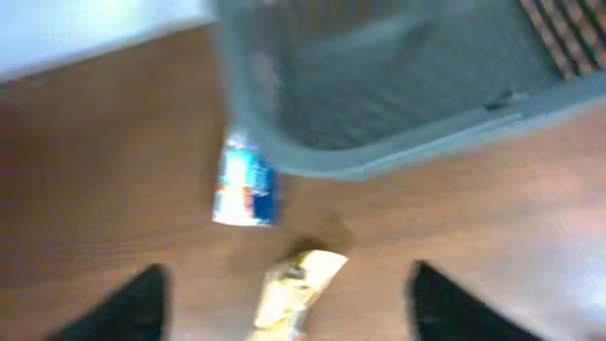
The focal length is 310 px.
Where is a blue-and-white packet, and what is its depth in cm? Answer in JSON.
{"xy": [245, 185], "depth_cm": 42.7}
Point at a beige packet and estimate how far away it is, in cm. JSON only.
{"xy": [295, 290], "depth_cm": 39.0}
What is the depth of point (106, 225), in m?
0.511
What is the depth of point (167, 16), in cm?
56.6
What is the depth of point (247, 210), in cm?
42.0
